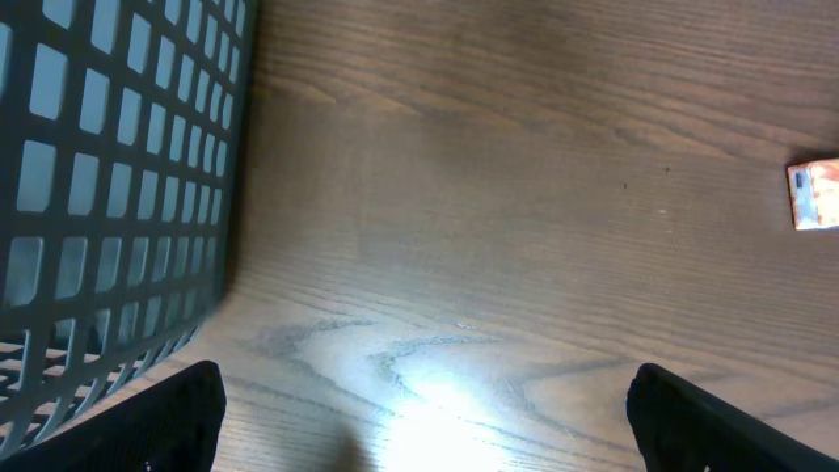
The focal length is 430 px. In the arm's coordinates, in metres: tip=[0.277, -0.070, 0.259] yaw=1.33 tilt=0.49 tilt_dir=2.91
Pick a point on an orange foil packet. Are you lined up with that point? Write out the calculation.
Orange foil packet: at (814, 177)
Spot straight below the gripper: (423, 288)
Error right in the image ≈ 0.308 m
Error up in the image ≈ 0.091 m
Image right, in the arm's axes = (cos(yaw), sin(yaw)) = (cos(1.33), sin(1.33)) = (0.238, 0.971)
Image up, in the arm's axes = (-sin(yaw), cos(yaw)) = (-0.971, 0.238)
Move = error right × image right + error up × image up = 0.308 × (0.238, 0.971) + 0.091 × (-0.971, 0.238) = (-0.015, 0.321) m
Goal = tip + move = (0.277, -0.070) + (-0.015, 0.321) = (0.262, 0.251) m
Distance to move = √((-0.015)² + 0.321²) = 0.321 m
Lined up (within 0.02 m)? 0.321 ≥ 0.02, so no
